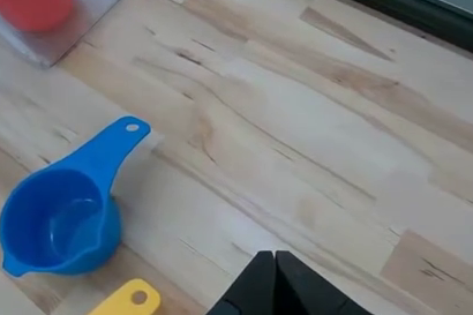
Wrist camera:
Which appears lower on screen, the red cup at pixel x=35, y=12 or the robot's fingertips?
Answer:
the robot's fingertips
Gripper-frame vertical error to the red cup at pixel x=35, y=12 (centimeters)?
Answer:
up by 10 centimeters
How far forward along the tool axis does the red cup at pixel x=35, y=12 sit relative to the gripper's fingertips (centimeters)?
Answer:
31 centimeters
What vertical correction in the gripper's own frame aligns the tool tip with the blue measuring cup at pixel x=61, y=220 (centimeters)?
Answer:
down by 7 centimeters
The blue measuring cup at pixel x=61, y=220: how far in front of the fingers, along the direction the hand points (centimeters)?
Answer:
20 centimeters
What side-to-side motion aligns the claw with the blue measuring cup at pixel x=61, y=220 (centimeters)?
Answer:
left by 16 centimeters
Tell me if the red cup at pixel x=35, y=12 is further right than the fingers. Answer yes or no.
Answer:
no
